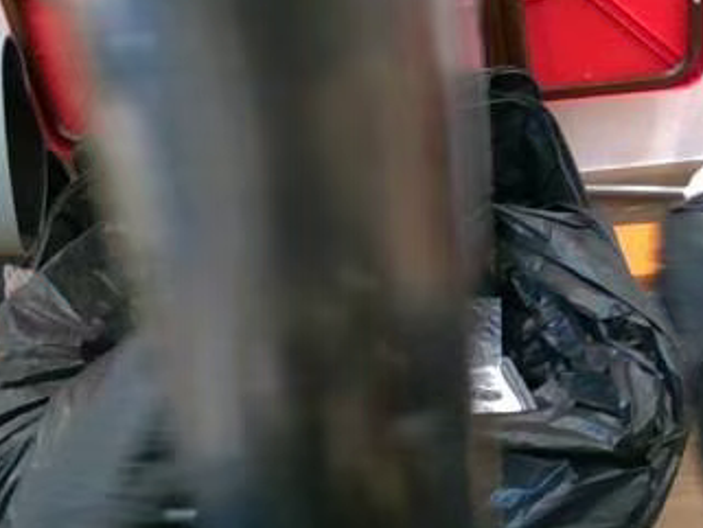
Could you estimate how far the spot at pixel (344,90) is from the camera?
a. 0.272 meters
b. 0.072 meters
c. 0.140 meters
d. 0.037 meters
b. 0.072 meters
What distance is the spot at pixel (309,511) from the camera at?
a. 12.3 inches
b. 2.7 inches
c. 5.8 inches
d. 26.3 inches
b. 2.7 inches
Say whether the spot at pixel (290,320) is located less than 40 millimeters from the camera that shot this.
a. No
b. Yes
a. No
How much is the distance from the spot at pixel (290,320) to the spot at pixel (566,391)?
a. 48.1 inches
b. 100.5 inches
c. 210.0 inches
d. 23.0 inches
d. 23.0 inches
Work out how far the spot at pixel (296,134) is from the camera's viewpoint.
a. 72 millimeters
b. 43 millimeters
a. 72 millimeters
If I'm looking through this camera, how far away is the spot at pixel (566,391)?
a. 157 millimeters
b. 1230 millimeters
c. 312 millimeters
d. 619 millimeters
d. 619 millimeters
